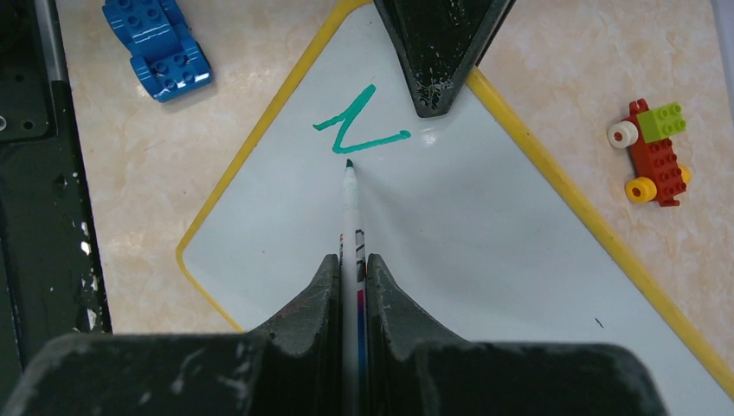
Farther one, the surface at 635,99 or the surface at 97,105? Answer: The surface at 635,99, by depth.
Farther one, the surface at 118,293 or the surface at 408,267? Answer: The surface at 118,293, by depth.
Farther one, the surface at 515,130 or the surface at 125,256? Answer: The surface at 125,256, by depth.
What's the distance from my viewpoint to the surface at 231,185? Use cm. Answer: Around 23.3 cm.
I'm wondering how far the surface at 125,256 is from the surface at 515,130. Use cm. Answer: It comes to 33.5 cm.
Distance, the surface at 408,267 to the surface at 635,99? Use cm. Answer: Around 39.5 cm.
